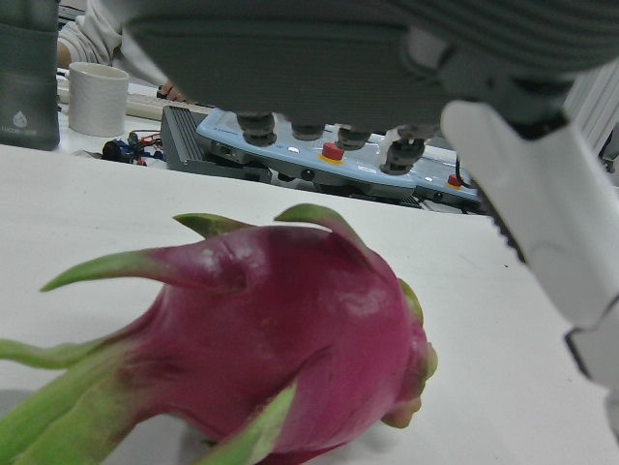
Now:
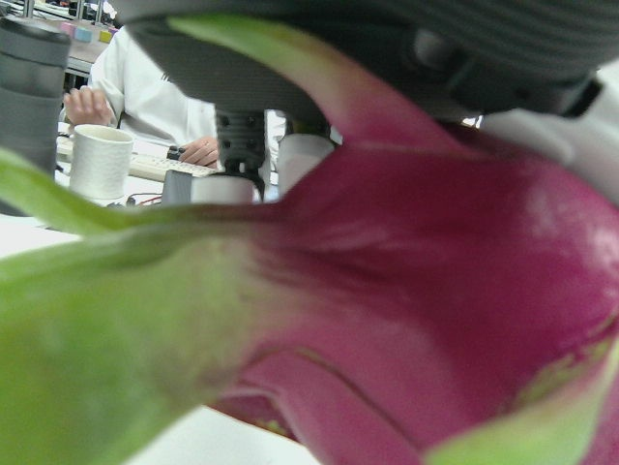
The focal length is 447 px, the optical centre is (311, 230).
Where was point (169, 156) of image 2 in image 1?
[159, 96]
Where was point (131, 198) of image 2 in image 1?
[132, 133]
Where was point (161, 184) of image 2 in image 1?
[158, 122]
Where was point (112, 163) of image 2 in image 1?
[110, 99]
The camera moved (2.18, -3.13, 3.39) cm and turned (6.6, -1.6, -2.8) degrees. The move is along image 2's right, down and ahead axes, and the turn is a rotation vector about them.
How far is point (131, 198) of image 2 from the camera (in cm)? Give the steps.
Match in image 1: (132, 133)
Lens distortion: small
Without the rotation = (132, 133) rotated by (-6.6, 1.6, 2.8) degrees = (153, 179)
Parallax in x = 153 - 131 = 22 px
Pixels from centre = 153 - 311 = -158 px
Depth = (focal length × move right - pixels from centre × move ahead) / parallax = (447 × 2.18 - (-158) × 3.39) / 22 = (974.46 - (-535.62)) / 22 = 1510.08 / 22 = 68.6 cm
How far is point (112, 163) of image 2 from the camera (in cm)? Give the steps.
Match in image 1: (110, 99)
Lens distortion: small
Without the rotation = (110, 99) rotated by (-6.6, 1.6, 2.8) degrees = (135, 146)
Parallax in x = 135 - 112 = 23 px
Pixels from centre = 135 - 311 = -176 px
Depth = (focal length × move right - pixels from centre × move ahead) / parallax = (447 × 2.18 - (-176) × 3.39) / 23 = (974.46 - (-596.64)) / 23 = 1571.1 / 23 = 68.3 cm
